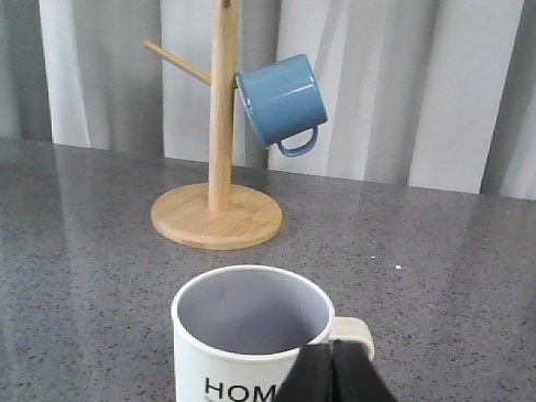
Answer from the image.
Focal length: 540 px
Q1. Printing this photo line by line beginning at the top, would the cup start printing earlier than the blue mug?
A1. no

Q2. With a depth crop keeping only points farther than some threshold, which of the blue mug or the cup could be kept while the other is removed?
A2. the blue mug

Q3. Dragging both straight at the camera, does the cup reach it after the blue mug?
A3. no

